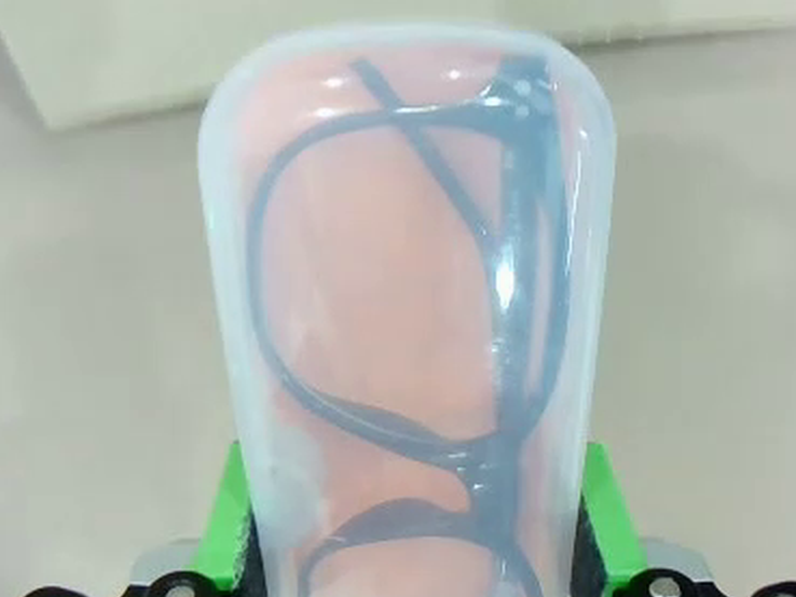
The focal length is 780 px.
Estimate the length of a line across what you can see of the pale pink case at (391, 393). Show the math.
Physical span ≈ 5.6 cm
Opposite edges: (234, 393), (589, 393)
Apparent span = 589 − 234 = 355 px
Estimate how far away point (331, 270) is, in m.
0.110
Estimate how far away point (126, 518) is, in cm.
38.1
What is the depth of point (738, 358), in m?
0.388
